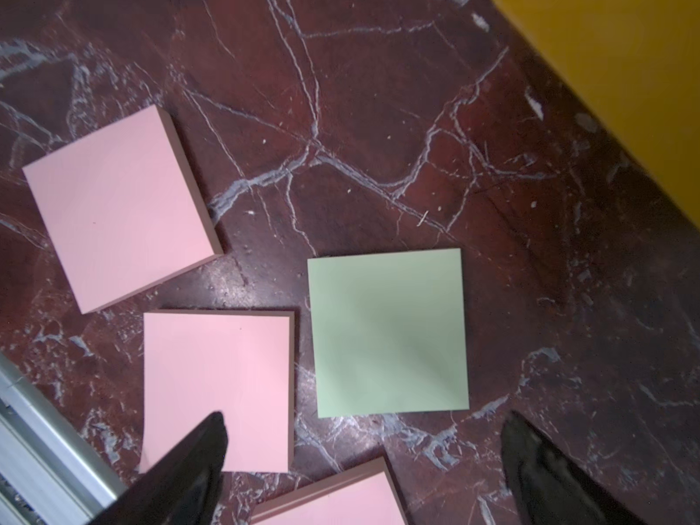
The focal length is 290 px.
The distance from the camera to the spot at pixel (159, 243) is 16 centimeters.
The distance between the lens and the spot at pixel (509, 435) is 9 centimeters.
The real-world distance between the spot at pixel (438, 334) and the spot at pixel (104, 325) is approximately 18 centimeters.
